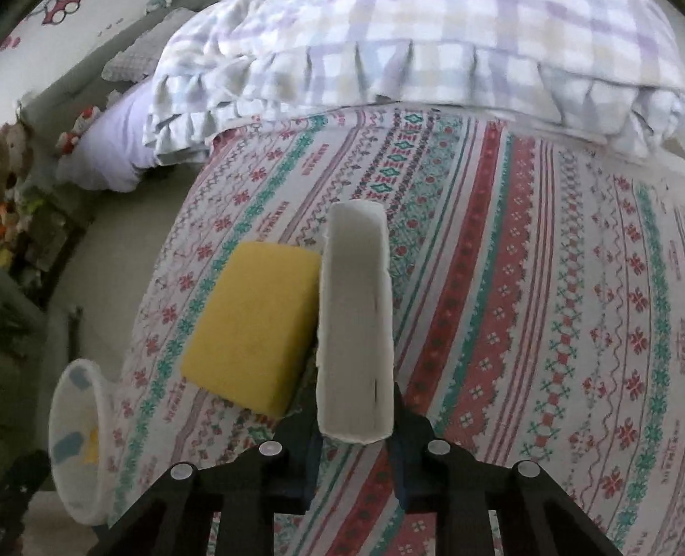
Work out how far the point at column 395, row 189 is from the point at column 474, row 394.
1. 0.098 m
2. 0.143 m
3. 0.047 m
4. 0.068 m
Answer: 2
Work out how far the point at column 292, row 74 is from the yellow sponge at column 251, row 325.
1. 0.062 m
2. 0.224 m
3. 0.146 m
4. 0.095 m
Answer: 2
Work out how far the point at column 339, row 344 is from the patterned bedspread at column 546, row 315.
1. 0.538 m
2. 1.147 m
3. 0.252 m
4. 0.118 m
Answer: 4
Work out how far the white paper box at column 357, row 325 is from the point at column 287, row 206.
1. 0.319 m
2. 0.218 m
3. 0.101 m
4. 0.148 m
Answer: 4
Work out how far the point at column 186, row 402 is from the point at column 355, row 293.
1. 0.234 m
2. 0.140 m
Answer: 2
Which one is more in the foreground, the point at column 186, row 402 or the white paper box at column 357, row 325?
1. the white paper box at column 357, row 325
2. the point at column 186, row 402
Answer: 1
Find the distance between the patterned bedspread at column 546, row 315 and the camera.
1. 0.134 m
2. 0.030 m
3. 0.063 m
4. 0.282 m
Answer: 1
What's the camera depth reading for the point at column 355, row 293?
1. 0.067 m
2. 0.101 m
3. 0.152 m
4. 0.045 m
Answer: 2
